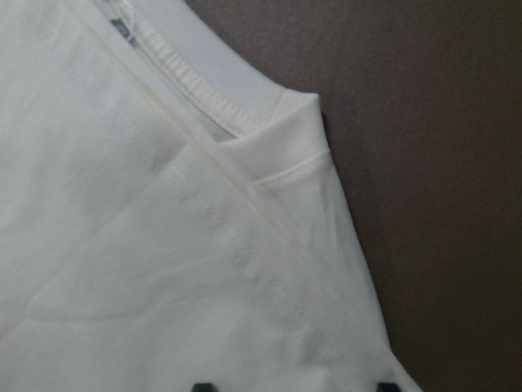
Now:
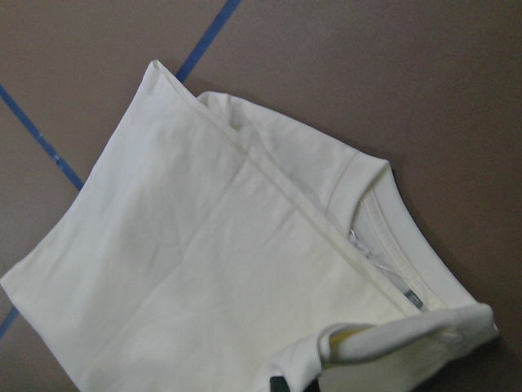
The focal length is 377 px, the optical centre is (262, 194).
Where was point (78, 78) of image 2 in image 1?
out of view
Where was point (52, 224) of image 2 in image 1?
out of view
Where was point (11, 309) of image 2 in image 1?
out of view
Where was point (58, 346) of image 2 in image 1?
out of view
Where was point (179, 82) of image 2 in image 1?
out of view
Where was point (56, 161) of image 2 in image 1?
out of view
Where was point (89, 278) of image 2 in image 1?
out of view
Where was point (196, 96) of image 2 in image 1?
out of view
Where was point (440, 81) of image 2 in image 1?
out of view
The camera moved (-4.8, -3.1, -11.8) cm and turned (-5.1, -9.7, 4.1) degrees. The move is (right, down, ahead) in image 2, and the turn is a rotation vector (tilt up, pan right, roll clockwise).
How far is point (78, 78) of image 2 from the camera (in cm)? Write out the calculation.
Match in image 1: out of view, so can't triangulate
Depth by eye ≈ 36.4 cm
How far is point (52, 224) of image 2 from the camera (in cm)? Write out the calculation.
Match in image 1: out of view, so can't triangulate
Depth by eye ≈ 38.5 cm
